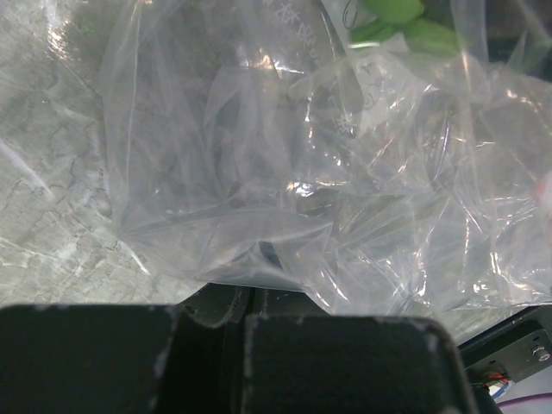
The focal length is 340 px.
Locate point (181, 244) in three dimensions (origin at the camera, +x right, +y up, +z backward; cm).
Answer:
(-4.3, -1.6, -15.6)

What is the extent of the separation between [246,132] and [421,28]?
0.240 feet

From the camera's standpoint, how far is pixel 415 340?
1.24 inches

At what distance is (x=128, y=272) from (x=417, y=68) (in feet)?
0.51

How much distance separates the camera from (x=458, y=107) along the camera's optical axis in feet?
0.48

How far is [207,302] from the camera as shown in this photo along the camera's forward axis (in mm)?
81

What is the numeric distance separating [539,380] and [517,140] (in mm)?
336

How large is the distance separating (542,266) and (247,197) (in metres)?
0.22

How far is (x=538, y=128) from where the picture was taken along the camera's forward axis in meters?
0.16

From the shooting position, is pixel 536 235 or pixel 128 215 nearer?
pixel 128 215

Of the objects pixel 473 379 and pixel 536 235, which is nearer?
pixel 536 235

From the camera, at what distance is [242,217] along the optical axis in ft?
0.51

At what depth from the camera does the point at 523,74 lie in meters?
0.14

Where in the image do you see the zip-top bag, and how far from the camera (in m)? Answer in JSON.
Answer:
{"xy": [259, 172], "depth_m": 0.143}

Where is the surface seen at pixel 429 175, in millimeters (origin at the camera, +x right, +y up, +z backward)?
(75, 16, -163)

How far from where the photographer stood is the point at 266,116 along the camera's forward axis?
0.422 ft

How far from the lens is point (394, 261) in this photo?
0.20 metres

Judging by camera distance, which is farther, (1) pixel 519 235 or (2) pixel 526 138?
(1) pixel 519 235
